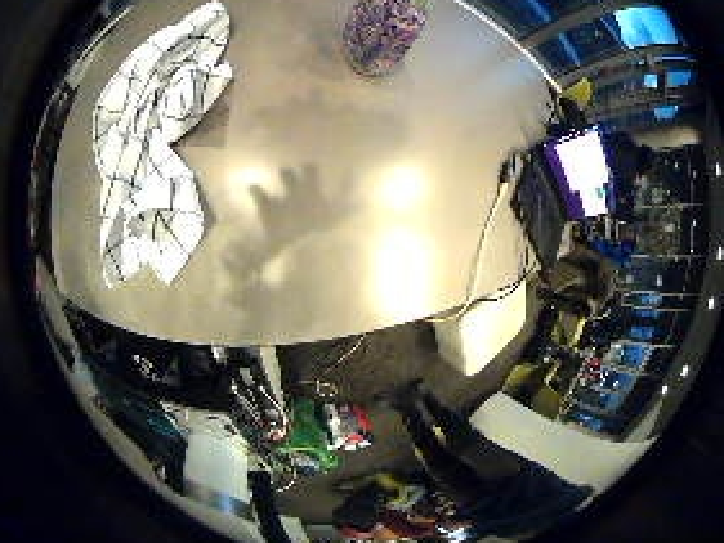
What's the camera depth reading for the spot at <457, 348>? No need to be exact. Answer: 970 millimetres
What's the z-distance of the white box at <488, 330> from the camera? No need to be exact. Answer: 927 millimetres
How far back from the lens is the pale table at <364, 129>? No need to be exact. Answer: 230 millimetres
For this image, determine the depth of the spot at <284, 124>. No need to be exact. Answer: 199 millimetres
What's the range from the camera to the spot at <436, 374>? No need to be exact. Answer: 1401 millimetres
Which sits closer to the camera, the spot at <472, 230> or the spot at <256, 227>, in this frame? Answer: The spot at <256, 227>
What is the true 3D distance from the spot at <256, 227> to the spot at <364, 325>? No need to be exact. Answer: 203 millimetres
